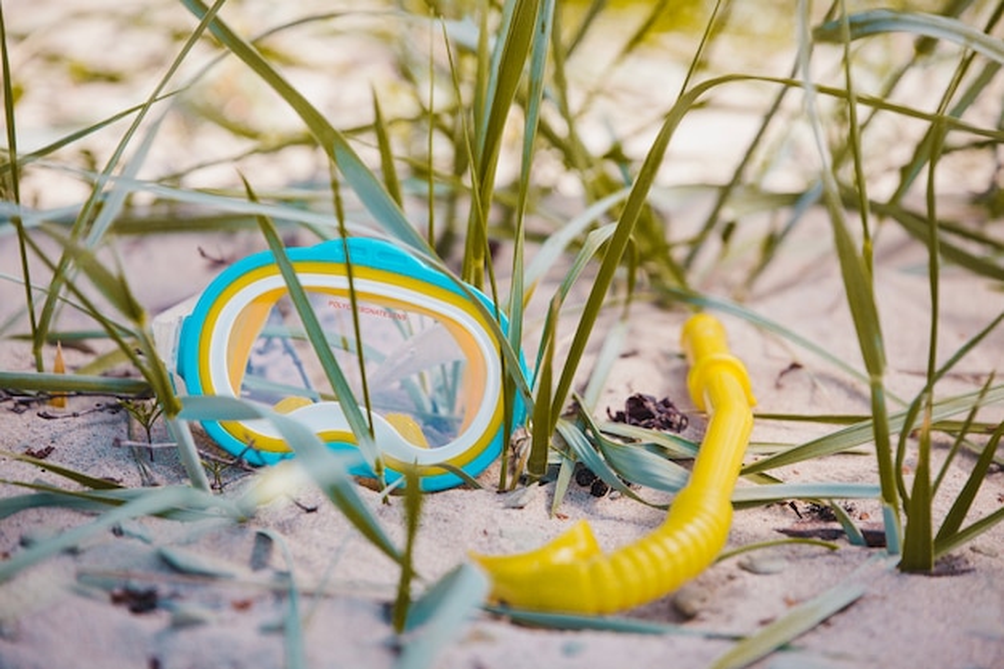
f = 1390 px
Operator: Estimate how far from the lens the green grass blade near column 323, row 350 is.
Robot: 562 millimeters
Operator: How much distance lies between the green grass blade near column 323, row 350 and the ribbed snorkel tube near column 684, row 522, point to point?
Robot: 160 millimeters
